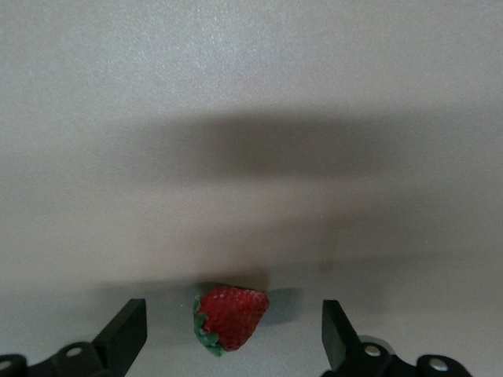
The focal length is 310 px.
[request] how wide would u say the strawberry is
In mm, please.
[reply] Edge to edge, the strawberry spans 32 millimeters.
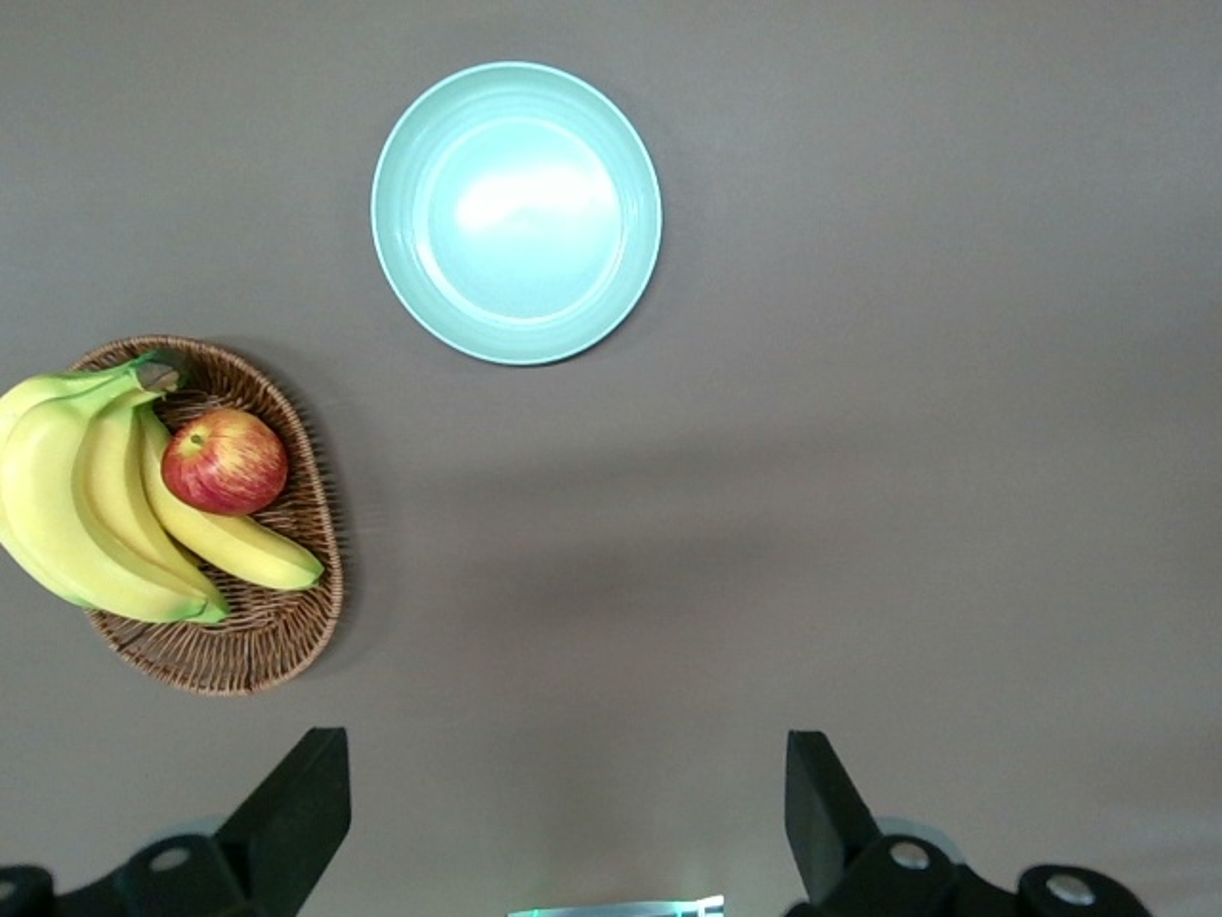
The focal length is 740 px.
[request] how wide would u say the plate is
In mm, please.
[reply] Edge to edge, the plate spans 198 millimeters.
